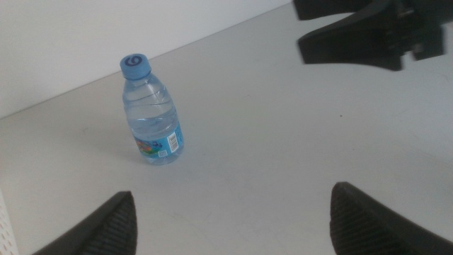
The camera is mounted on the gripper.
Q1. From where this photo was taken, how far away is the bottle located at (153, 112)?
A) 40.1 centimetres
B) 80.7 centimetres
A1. A) 40.1 centimetres

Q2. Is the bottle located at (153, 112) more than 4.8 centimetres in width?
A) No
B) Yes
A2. B) Yes

